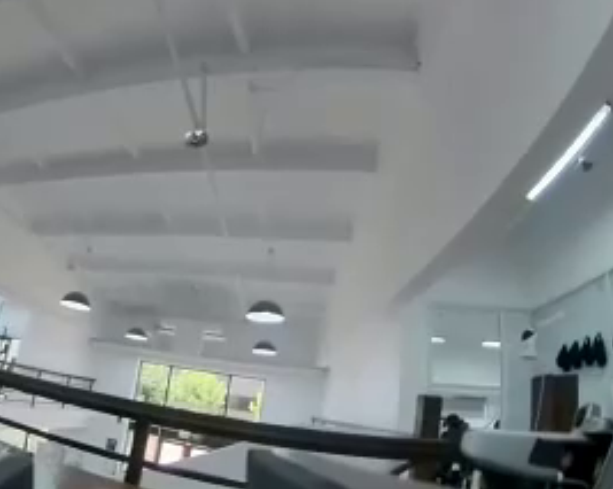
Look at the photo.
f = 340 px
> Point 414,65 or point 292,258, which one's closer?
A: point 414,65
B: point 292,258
A
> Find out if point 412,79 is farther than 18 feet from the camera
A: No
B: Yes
A
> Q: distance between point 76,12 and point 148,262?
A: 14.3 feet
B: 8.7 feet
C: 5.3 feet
A
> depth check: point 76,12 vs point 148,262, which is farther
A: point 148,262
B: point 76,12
A
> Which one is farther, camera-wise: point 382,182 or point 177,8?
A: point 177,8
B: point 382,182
B
